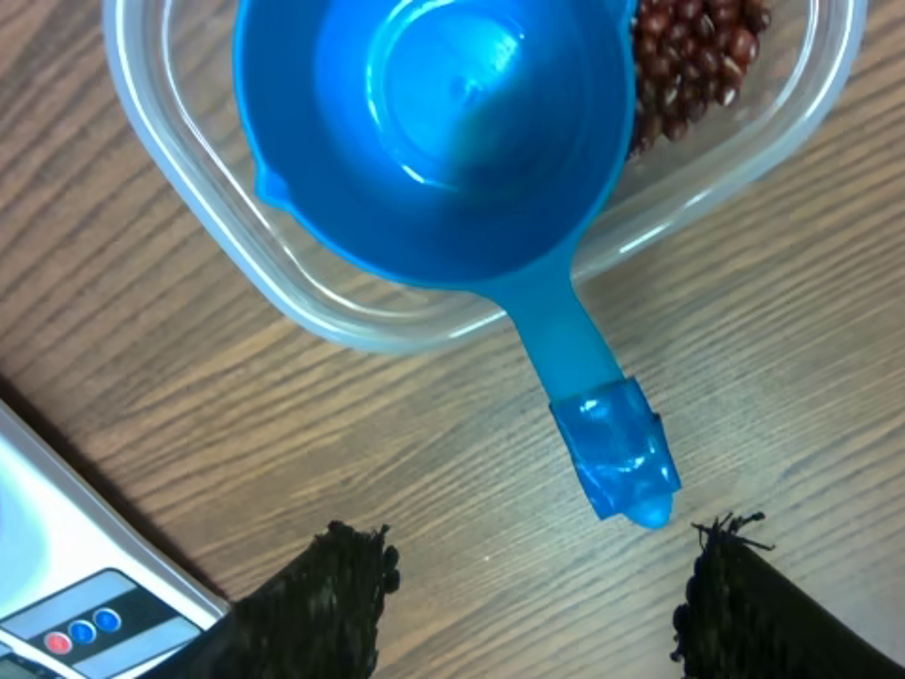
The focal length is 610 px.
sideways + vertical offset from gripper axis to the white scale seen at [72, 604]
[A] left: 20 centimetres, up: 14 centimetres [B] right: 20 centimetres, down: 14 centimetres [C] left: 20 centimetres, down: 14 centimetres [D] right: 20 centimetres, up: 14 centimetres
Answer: C
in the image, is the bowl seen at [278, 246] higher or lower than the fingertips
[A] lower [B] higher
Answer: B
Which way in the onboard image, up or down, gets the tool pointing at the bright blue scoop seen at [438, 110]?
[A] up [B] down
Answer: A
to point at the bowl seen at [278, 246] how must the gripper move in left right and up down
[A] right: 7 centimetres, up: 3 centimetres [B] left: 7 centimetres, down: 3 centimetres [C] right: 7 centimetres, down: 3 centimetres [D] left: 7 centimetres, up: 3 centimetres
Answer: D
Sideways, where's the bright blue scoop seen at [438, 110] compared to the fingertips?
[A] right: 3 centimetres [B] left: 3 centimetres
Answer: B
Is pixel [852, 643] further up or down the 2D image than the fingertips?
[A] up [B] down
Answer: B
